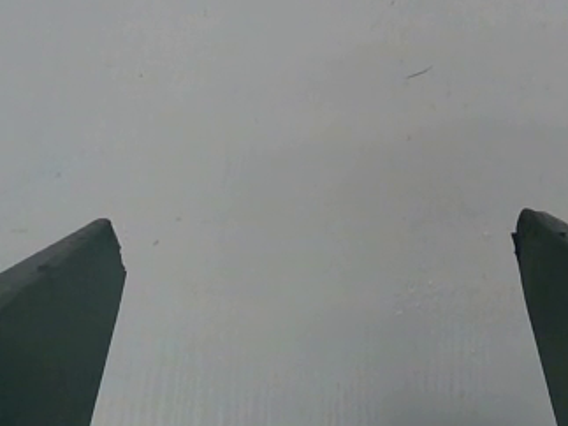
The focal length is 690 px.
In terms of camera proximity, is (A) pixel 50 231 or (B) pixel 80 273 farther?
(A) pixel 50 231

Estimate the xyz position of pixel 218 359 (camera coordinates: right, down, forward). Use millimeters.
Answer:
(-30, 69, 334)

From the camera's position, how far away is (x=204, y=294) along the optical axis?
0.345 m

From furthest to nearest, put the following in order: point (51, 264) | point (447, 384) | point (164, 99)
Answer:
1. point (164, 99)
2. point (447, 384)
3. point (51, 264)

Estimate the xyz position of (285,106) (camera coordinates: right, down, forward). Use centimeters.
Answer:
(0.1, -5.6, 35.9)

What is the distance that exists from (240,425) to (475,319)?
11.7cm

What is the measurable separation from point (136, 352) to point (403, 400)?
13.3cm

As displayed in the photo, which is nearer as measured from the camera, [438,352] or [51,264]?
[51,264]

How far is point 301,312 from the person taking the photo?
0.328 m

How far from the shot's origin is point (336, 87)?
35.4cm

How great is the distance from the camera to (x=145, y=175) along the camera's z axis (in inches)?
14.68

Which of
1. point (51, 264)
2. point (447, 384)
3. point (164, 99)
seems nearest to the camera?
point (51, 264)

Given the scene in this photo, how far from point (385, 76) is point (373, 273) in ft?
0.334

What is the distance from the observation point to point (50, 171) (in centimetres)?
39.1

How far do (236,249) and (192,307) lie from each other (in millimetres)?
35

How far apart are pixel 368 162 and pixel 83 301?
22.6 cm

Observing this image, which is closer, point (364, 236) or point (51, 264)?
point (51, 264)

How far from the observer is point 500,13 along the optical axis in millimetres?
340

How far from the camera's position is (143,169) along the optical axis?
14.73 inches

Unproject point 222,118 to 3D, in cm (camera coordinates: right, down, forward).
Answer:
(-3.3, -5.1, 36.8)

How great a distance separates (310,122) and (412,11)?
0.081m

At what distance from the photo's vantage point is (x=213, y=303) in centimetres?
34.2

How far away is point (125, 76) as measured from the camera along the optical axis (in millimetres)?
393
